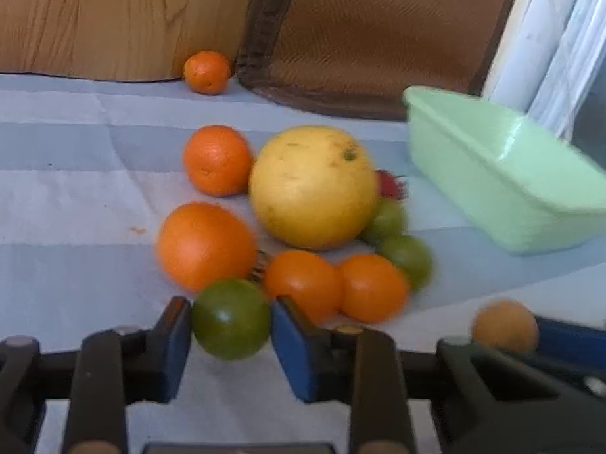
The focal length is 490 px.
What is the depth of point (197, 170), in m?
0.257
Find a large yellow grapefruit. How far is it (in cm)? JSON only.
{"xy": [311, 185], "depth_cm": 22.0}
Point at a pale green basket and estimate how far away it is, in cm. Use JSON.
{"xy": [523, 185], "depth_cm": 26.1}
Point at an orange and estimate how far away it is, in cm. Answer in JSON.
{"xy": [206, 245], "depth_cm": 18.5}
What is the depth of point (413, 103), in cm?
34.7
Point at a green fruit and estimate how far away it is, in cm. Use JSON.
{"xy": [231, 310], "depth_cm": 14.0}
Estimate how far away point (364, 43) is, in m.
0.503
